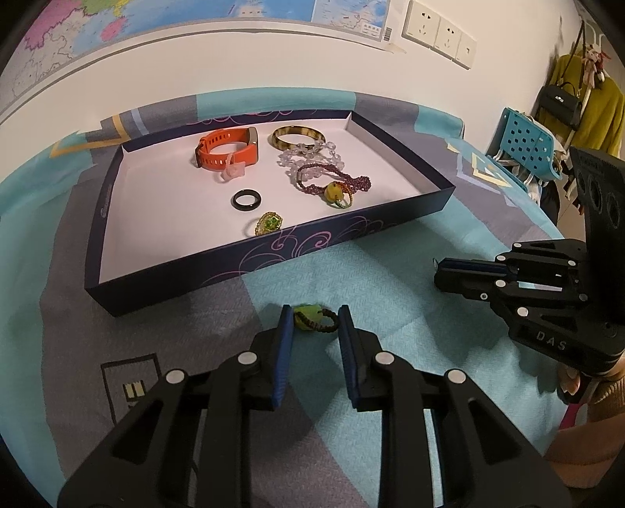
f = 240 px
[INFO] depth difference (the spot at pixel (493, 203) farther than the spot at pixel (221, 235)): 11.3cm.
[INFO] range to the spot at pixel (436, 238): 19.3cm.
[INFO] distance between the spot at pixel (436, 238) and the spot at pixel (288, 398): 17.4cm.
